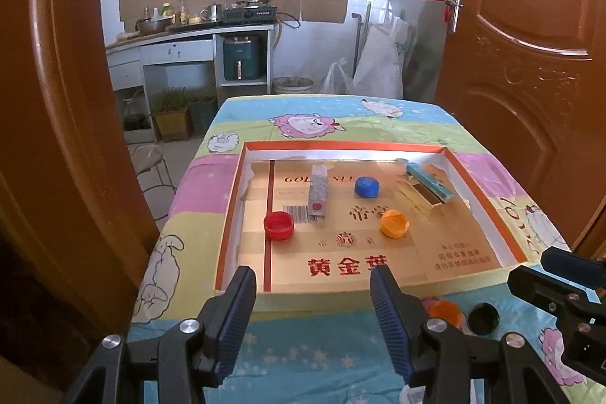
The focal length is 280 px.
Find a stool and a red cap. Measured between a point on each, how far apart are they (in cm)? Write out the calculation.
Stool: at (145, 158), depth ≈ 106.1 cm
Red cap: at (278, 223), depth ≈ 27.6 cm
Gap in the image plane ≈ 74.7 cm
Depth gap = 106.1 - 27.6 = 78.5 cm
Distance = √(gap in the image plane² + depth gap²) = √(74.7² + 78.5²) = 108.4 cm
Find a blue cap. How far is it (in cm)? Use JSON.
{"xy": [366, 187], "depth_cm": 32.4}
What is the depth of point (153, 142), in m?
1.700
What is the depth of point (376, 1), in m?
1.654
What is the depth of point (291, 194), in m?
0.325
